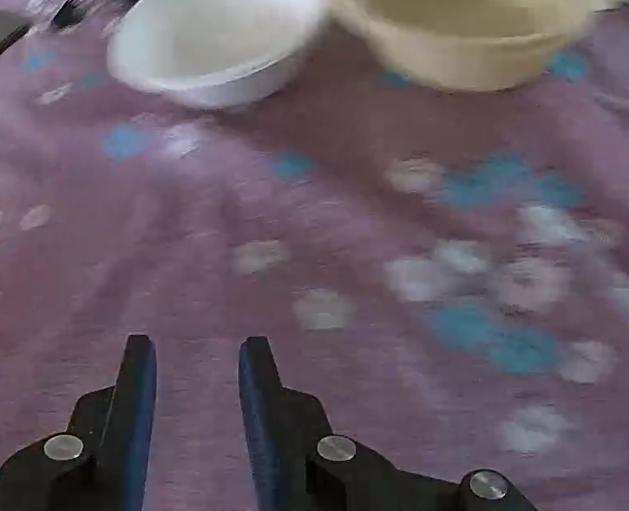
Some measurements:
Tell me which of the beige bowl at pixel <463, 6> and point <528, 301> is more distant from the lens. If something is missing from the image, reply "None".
Farther: the beige bowl at pixel <463, 6>
